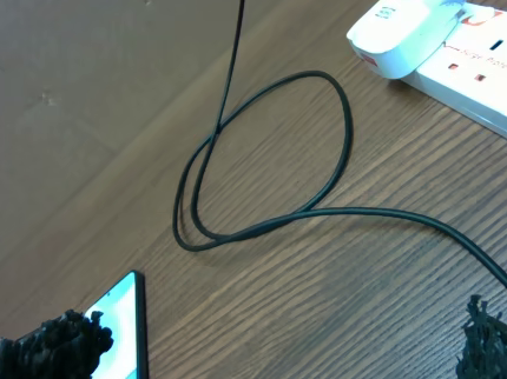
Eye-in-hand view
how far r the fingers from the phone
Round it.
Around 10 inches to the phone.
